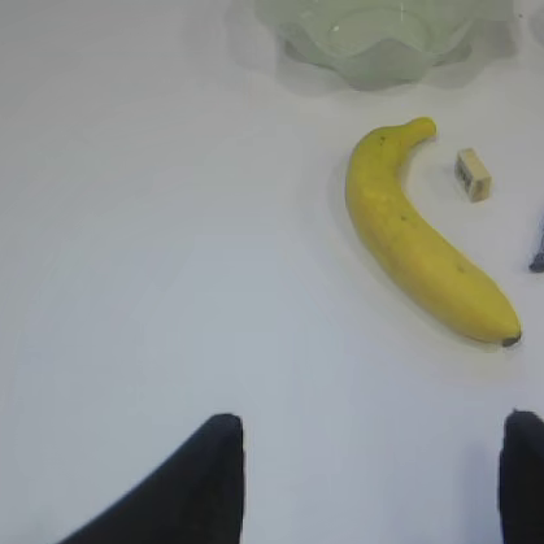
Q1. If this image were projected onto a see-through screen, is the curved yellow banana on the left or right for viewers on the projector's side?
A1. right

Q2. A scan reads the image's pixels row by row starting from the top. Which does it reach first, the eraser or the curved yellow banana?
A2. the eraser

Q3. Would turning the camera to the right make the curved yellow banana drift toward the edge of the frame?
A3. no

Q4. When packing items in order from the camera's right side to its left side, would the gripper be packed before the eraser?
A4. no

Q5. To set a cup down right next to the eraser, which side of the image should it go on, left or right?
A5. right

